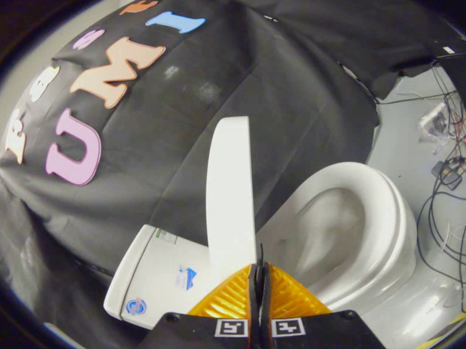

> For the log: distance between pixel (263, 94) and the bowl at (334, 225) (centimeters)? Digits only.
61.7
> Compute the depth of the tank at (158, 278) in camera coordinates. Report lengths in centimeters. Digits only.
33.9
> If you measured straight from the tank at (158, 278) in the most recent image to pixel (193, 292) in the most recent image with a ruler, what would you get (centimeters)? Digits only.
8.6
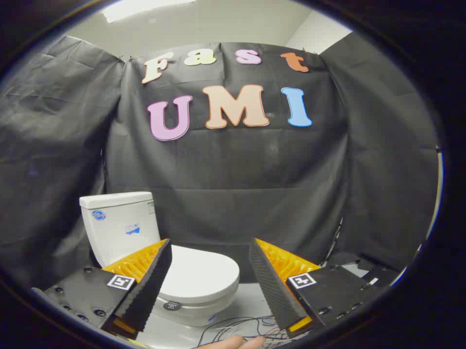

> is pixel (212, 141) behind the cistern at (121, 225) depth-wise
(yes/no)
Yes.
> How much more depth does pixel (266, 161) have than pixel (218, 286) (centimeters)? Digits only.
48.3
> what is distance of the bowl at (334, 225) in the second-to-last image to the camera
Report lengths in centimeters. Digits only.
33.5
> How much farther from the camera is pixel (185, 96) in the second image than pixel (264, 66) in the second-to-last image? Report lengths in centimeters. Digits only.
10.8
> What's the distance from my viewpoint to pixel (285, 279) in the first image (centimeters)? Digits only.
10.2
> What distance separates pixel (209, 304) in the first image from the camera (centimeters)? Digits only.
8.0
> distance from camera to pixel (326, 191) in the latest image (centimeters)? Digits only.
81.8
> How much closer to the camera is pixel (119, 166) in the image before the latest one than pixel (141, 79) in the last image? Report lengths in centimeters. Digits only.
17.7
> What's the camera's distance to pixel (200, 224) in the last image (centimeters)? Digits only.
82.7
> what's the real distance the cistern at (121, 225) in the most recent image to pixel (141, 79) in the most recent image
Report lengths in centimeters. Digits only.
113.2
